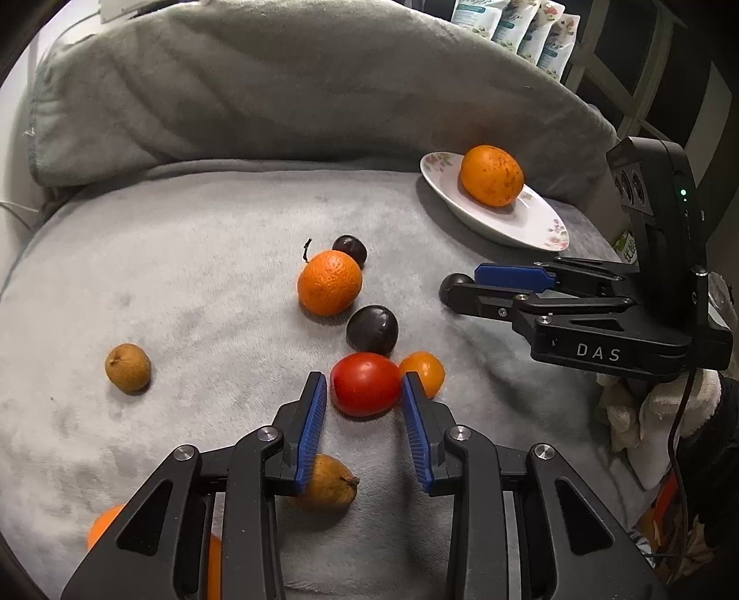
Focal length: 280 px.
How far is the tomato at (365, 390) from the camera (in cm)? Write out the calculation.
Physical size ≈ 2.9 cm
Edge pixels: (365, 352), (365, 417)
Apparent size = 417 − 352 = 65 px
Depth = focal length × physical size / apparent size = 280 × 2.9 / 65 = 12.5 cm
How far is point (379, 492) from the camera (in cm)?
10.7
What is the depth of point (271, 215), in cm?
20.8
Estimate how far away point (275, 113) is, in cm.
20.9
